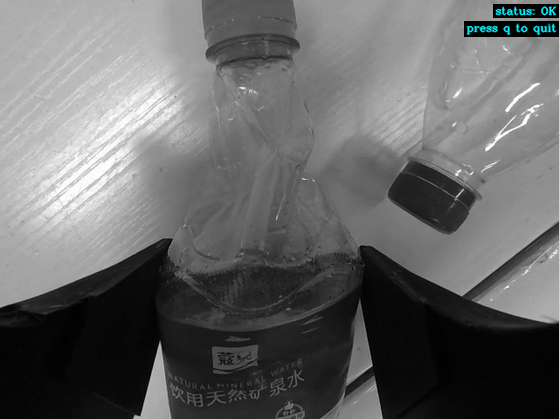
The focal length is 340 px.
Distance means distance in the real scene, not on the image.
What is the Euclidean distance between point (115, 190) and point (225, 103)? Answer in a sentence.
They're about 2.4 inches apart.

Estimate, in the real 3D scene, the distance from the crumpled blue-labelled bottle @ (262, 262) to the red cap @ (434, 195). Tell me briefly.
Just about 2.9 inches.

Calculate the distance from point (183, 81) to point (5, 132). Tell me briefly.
2.9 inches or so.

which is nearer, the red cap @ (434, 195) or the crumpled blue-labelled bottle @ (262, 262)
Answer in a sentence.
It looks like the crumpled blue-labelled bottle is nearer.

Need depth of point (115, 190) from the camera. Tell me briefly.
Approximately 5.9 inches.

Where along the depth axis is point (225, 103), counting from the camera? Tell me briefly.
About 5.4 inches.

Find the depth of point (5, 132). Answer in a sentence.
It's about 5.3 inches away.

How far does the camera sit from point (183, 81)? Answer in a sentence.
I'd estimate 5.6 inches.

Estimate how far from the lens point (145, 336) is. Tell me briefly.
Close to 4.6 inches.

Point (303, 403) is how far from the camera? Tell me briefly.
4.4 inches or so.

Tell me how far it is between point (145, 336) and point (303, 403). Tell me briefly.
Somewhere around 2.3 inches.

